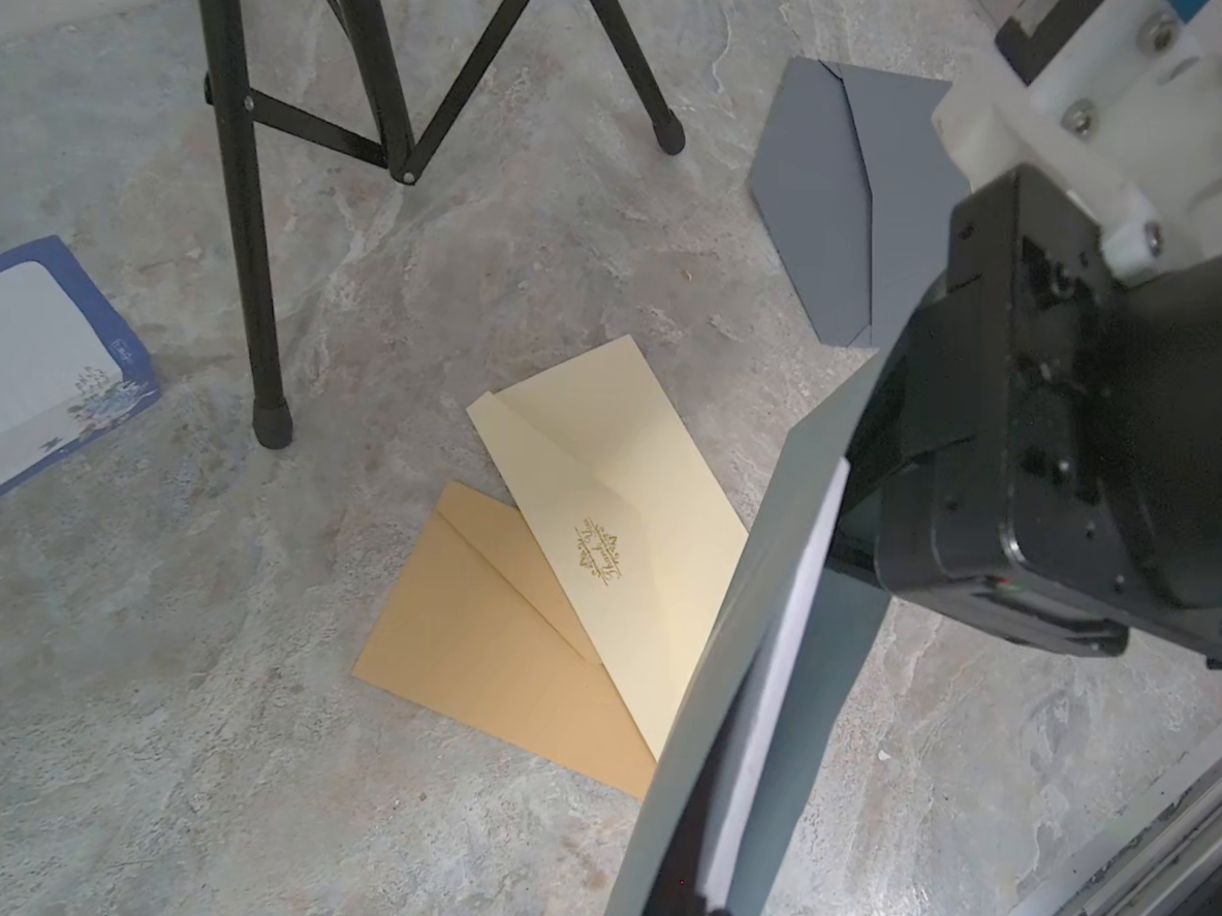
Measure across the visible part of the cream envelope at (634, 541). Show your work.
Real size ~ 10.5 cm
Edge pixels: (559, 582), (723, 493)
Size in the image = sqrt((723 - 559)**2 + (582 - 493)**2) = 187 px
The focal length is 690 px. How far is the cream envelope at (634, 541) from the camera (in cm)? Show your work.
Distance from the camera = focal length * real size / size in the image = 690 * 10.5 / 187 = 38.7 cm
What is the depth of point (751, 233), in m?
0.457
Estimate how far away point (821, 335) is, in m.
0.446
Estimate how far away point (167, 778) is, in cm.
32.0
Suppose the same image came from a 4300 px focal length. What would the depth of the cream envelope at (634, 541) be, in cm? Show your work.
Distance from the camera = focal length * real size / size in the image = 4300 * 10.5 / 187 = 241.4 cm
